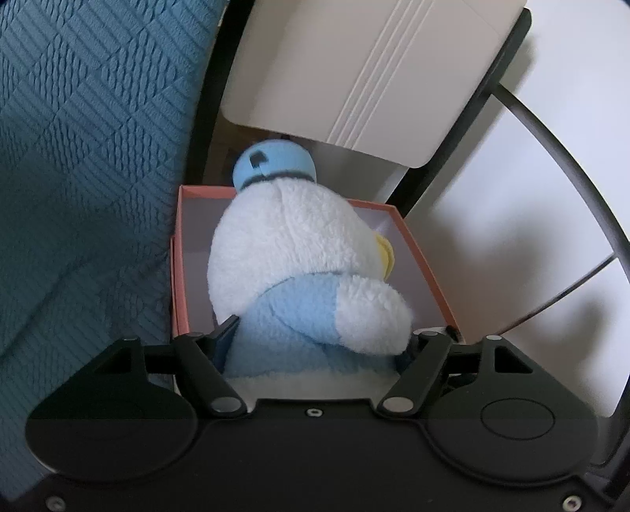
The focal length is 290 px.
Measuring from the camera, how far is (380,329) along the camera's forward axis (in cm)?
10.1

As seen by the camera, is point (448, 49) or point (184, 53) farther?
point (448, 49)

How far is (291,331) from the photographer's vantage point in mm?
109

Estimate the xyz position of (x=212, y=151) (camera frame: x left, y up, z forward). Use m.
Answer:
(0.117, 0.119, 0.304)

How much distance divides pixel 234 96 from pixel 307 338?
0.854ft

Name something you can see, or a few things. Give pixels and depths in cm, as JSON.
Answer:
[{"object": "duck", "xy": [299, 252], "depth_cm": 12.6}]

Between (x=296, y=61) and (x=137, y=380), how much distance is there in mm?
300

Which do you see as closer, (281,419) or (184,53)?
(281,419)

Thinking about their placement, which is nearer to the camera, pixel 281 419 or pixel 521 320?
pixel 281 419

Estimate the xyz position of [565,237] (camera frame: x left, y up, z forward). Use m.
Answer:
(-0.366, 0.028, 0.319)

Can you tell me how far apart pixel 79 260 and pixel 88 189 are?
9.4 cm

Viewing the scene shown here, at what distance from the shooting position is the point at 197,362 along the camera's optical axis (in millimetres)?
82

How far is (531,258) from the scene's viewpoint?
370mm

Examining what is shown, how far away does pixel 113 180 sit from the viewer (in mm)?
261

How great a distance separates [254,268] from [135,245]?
28.2cm

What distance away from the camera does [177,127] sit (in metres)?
0.237

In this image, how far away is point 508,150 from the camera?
0.402 metres

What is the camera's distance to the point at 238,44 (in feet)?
0.706
